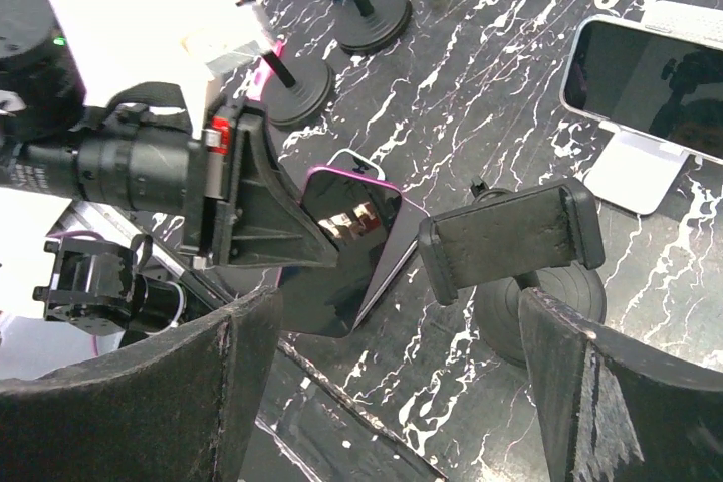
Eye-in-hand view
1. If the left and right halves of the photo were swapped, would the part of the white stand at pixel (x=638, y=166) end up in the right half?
No
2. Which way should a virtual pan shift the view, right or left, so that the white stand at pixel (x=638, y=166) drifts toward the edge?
Left
